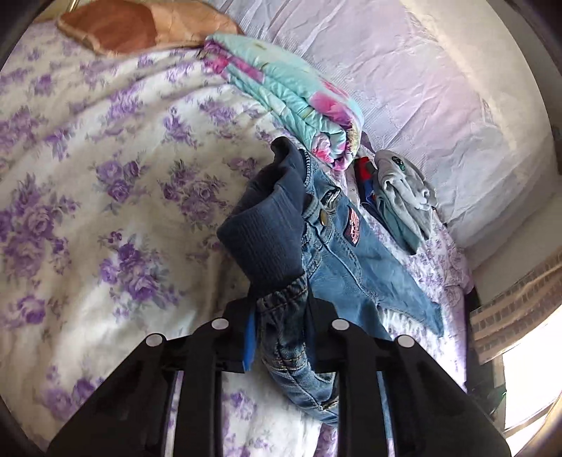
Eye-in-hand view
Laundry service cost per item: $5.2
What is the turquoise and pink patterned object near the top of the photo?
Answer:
It is a folded piece of fabric, such as a blanket or towel.
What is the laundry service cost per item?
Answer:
$5.2 per item
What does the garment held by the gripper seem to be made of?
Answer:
Blue denim
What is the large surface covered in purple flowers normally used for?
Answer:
It is a bed, normally used for sleeping or resting on.
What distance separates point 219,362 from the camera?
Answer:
2.5in
